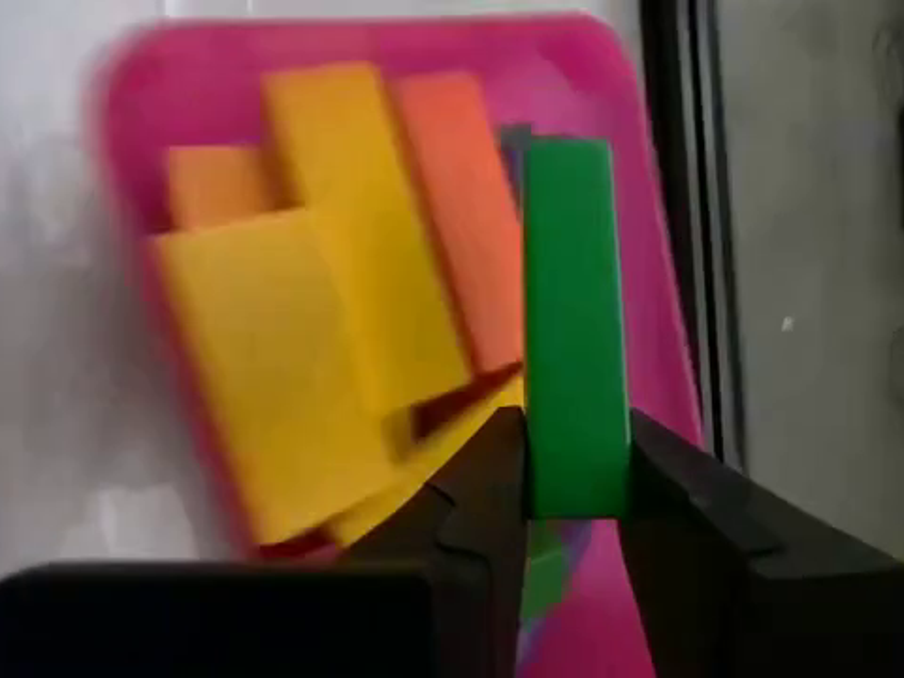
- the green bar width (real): 0.014m
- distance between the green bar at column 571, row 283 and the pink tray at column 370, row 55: 0.077m
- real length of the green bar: 0.058m
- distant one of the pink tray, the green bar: the pink tray
